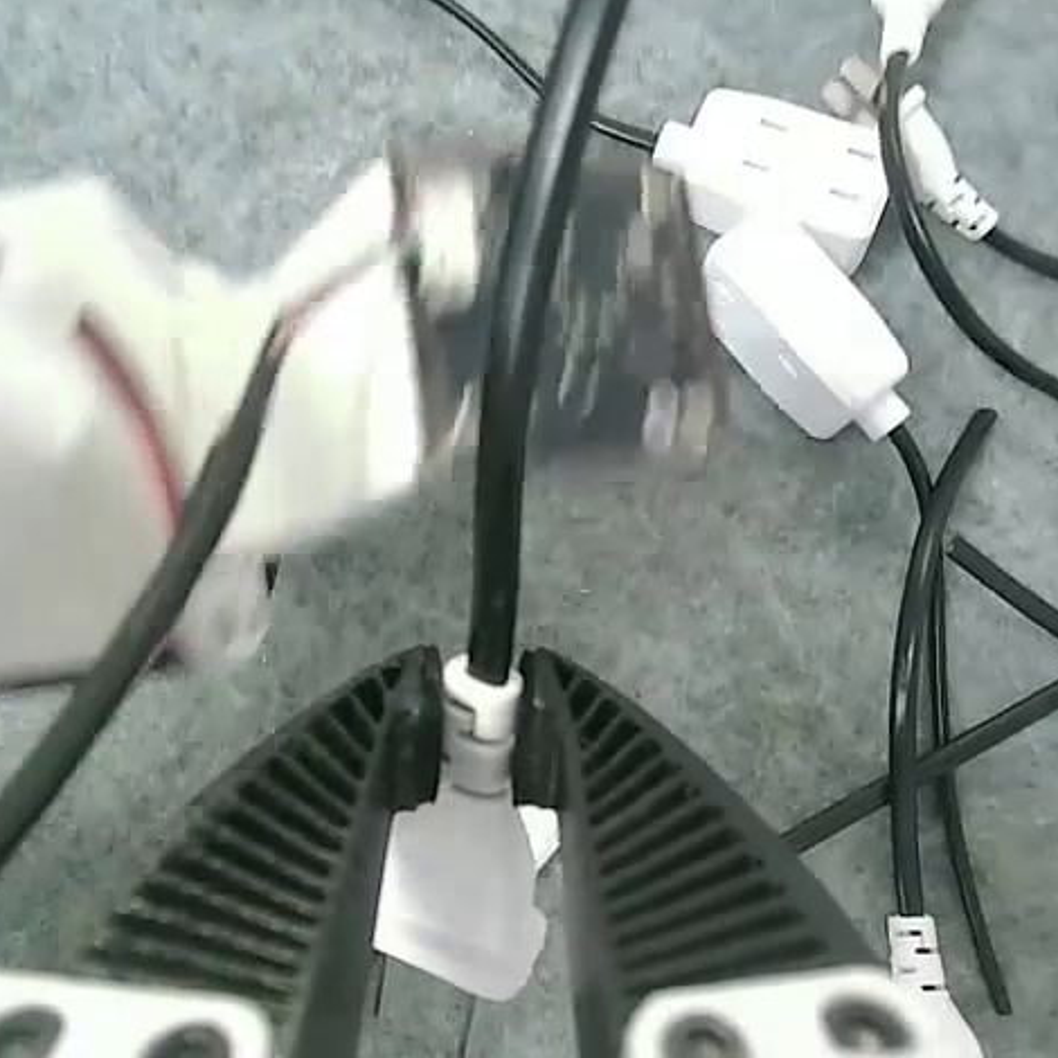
Can you measure the white connector at (910,962) to the plug at (793,320)? No need to be exact. Use a full sentence.
The distance of the white connector at (910,962) from the plug at (793,320) is about 5 inches.
The plug at (793,320) less wide than 3 inches? (yes/no)
yes
Estimate the distance from the camera to the plug at (793,320). No need to be exact. Use a full sentence.
In this image, the depth of the plug at (793,320) is roughly 9 inches.
